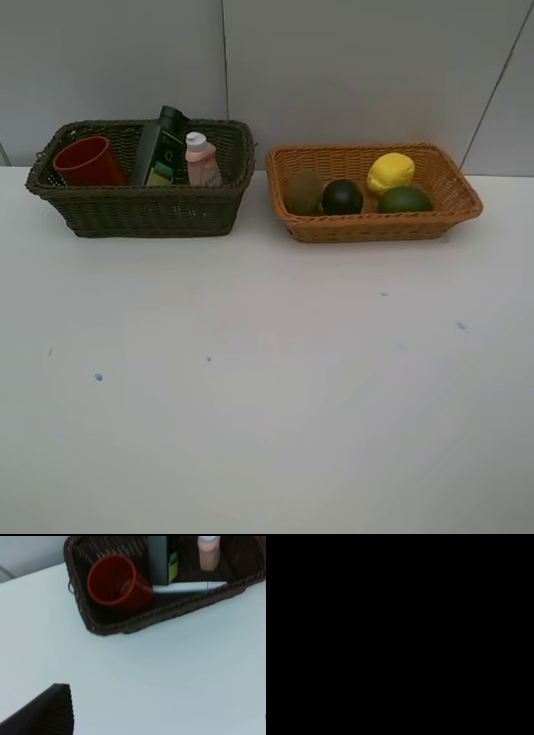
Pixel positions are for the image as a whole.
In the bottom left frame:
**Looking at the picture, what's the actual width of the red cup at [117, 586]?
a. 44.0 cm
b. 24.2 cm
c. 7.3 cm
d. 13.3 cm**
c.

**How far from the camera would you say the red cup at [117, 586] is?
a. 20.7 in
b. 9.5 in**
a.

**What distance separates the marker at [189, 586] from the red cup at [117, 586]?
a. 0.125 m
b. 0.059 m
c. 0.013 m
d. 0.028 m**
a.

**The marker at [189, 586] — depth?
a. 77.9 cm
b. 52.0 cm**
b.

